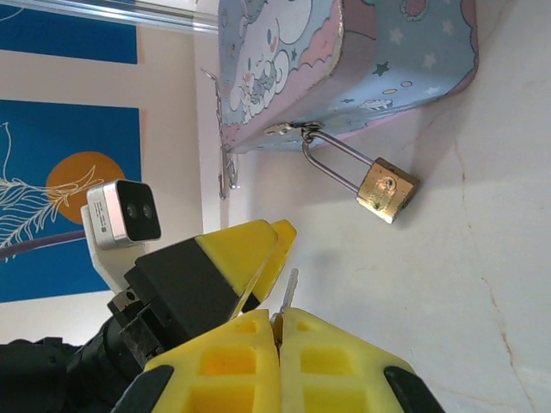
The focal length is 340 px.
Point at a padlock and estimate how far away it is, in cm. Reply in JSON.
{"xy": [387, 189], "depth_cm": 18.4}
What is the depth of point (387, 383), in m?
0.058
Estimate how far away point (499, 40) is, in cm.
14.0
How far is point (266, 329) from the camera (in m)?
0.079
